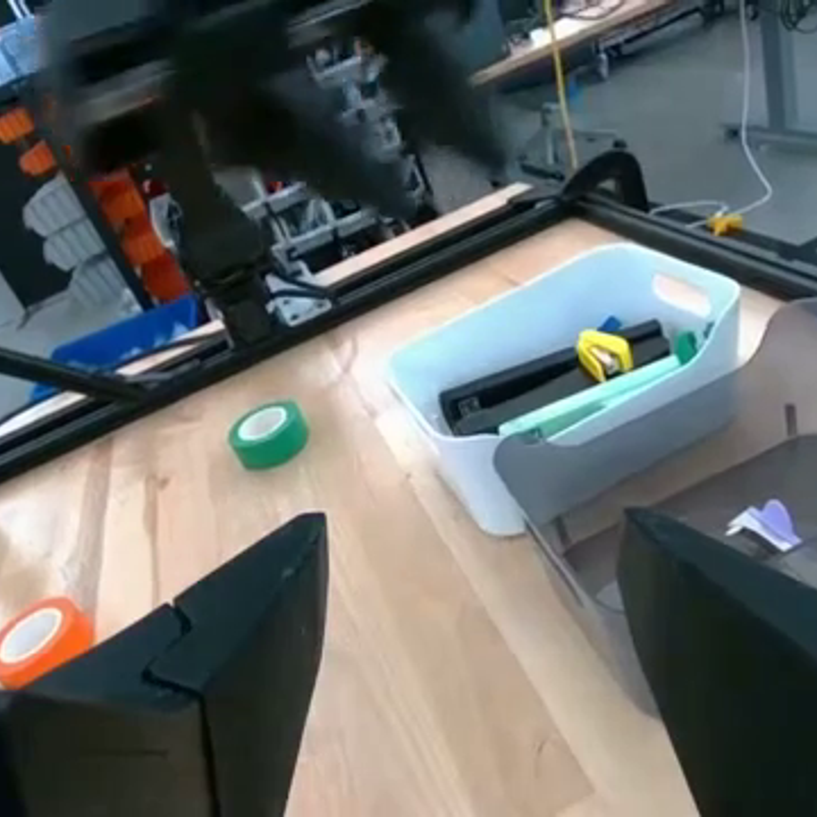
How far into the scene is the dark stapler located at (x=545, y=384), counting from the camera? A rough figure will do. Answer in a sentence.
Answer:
From the viewpoint of this photo, the dark stapler located at (x=545, y=384) is 489 mm away.
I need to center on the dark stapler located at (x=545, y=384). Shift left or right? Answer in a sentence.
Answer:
For alignment with the dark stapler located at (x=545, y=384), the direction of travel is right.
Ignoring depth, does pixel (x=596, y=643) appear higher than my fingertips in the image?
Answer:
No.
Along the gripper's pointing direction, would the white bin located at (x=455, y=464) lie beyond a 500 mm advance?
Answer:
no
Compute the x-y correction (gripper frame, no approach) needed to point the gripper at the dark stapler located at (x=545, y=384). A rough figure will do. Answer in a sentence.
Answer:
To line the gripper up with the dark stapler located at (x=545, y=384) in its own frame, it should move 85 mm to the right and 98 mm down.
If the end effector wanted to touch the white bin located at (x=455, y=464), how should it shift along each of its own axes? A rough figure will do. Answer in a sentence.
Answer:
Measured from the fingertips in the gripper's own frame, the white bin located at (x=455, y=464) lies 19 mm to the right, 114 mm down and 278 mm forward.
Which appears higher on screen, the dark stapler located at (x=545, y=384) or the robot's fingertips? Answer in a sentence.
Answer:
The dark stapler located at (x=545, y=384) is higher in the shot.
